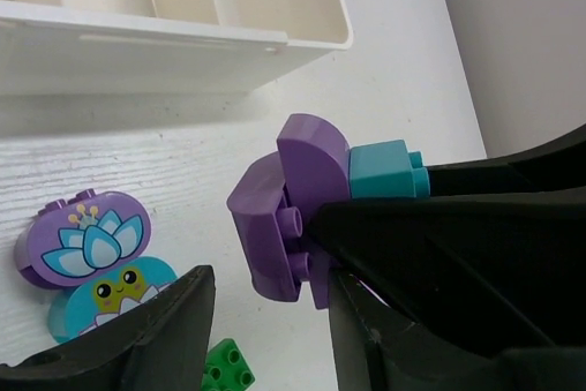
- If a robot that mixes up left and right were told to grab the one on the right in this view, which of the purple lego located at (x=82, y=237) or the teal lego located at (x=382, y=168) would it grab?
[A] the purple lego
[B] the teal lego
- A
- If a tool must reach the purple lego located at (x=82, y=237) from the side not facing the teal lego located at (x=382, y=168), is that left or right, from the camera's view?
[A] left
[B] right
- A
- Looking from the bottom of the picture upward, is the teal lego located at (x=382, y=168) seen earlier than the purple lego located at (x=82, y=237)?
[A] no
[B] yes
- A
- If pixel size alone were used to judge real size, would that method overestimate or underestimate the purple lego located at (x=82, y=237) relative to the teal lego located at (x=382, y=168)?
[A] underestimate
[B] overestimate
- A
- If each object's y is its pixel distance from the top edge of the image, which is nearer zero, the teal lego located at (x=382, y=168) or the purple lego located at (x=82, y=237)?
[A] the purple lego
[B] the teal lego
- B
